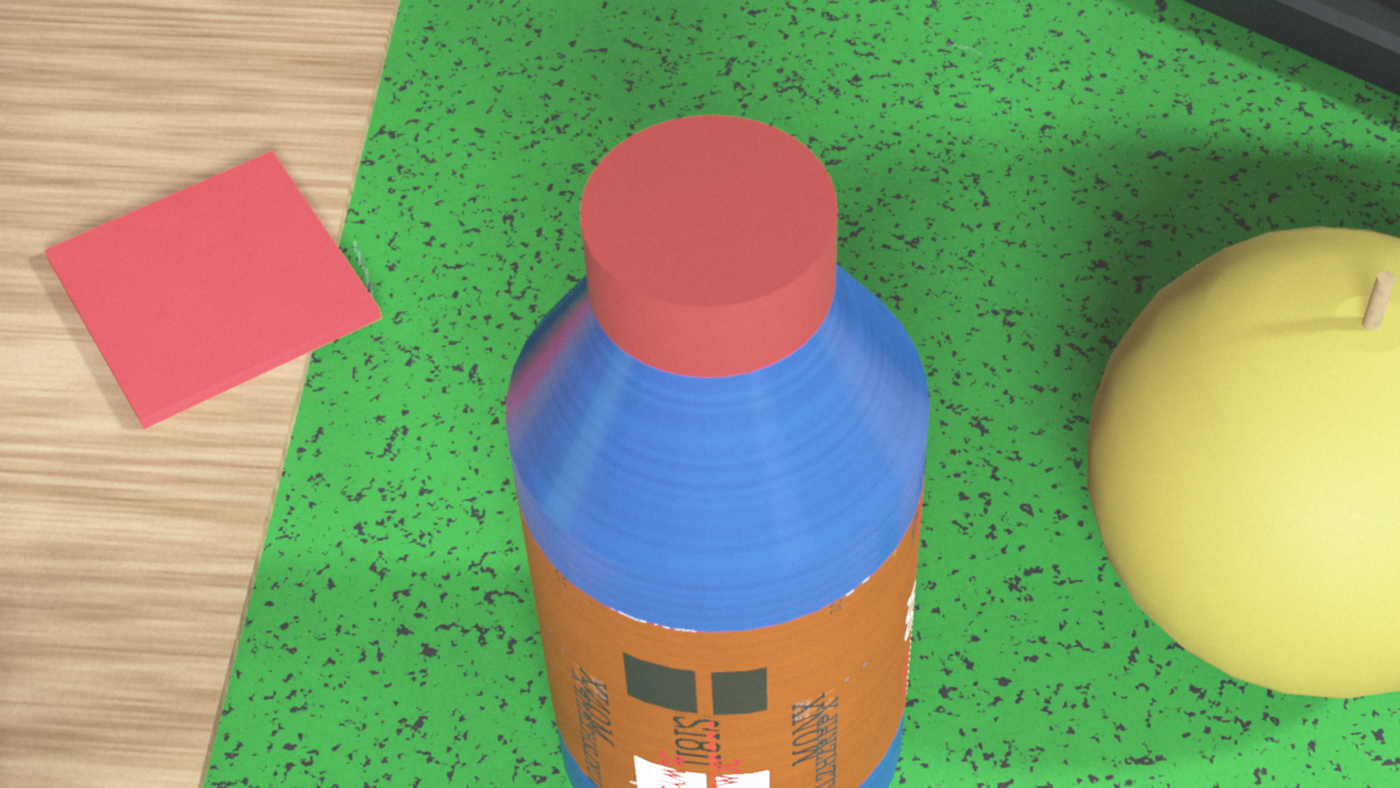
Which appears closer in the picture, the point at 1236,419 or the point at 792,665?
the point at 792,665

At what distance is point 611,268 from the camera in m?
0.254

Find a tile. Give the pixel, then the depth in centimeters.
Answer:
(210, 288), 40.8 centimeters

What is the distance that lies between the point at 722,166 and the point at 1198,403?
0.093m

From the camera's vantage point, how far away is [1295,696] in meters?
0.356

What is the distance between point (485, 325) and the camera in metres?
0.408

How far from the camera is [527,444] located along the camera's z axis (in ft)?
0.923

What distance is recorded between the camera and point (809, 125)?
0.436m

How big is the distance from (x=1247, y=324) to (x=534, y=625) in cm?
12.6

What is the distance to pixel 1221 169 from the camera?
425 mm

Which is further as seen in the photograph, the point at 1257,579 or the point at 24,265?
the point at 24,265

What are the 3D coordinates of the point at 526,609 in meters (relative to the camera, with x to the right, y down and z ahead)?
(-0.029, 0.036, 0.370)

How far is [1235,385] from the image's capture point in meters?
0.316

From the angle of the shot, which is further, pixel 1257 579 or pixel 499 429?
pixel 499 429

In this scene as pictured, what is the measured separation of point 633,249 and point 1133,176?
193mm

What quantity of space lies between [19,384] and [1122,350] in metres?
0.196

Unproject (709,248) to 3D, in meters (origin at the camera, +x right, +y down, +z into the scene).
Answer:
(0.001, -0.017, 0.255)

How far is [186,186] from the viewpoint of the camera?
0.427 metres
